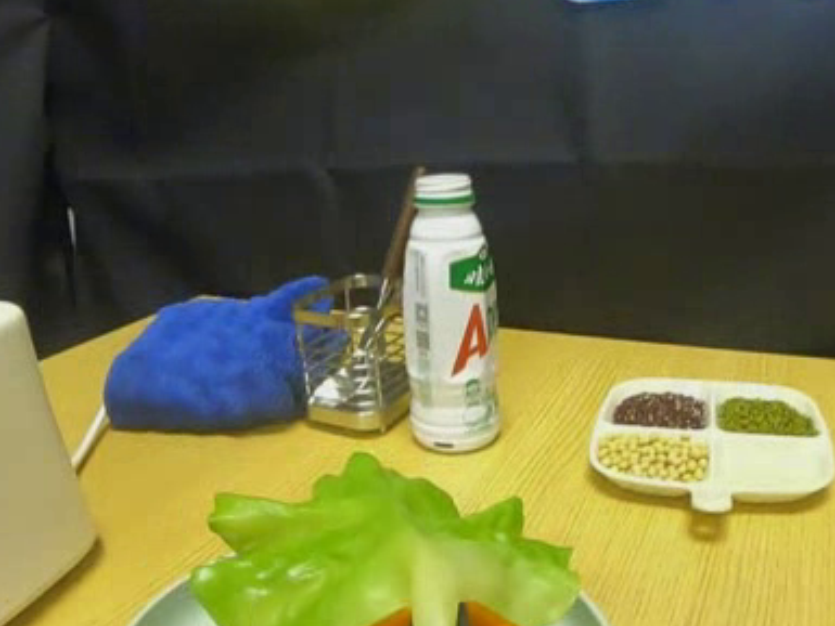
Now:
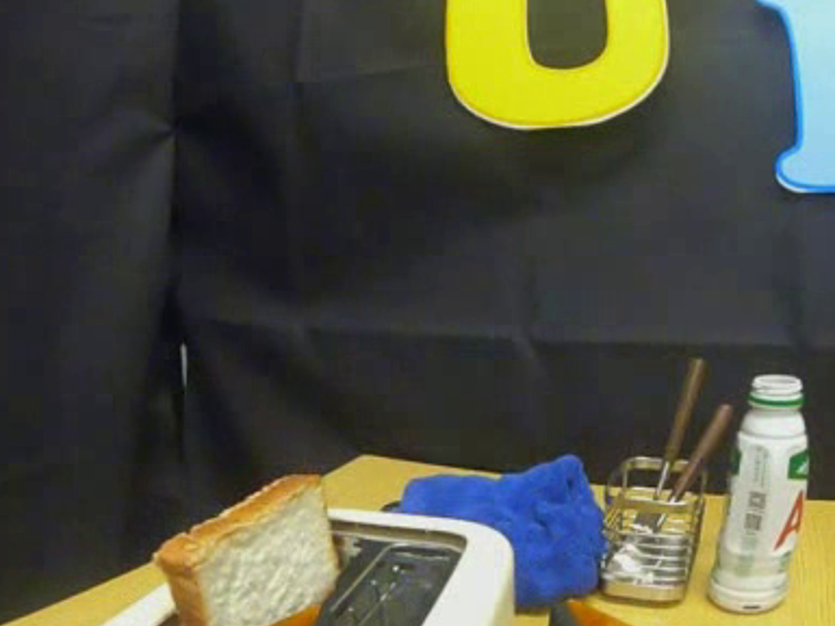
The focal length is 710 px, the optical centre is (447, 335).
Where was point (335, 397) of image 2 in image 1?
[180, 243]
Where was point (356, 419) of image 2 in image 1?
[200, 263]
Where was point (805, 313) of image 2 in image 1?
[591, 126]
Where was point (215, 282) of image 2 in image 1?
[81, 146]
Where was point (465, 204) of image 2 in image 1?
[270, 51]
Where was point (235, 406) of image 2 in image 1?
[104, 260]
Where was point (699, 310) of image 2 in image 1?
[483, 130]
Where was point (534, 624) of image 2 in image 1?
[222, 440]
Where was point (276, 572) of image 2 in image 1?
out of view
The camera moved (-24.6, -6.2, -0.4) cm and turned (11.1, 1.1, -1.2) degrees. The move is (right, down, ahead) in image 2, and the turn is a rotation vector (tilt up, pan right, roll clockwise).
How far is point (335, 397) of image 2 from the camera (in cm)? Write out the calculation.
In image 1: (180, 243)
Lens distortion: too large to triangulate
Depth ≈ 96.5 cm
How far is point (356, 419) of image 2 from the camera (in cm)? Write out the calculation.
In image 1: (200, 263)
Lens distortion: too large to triangulate
Depth ≈ 95.4 cm
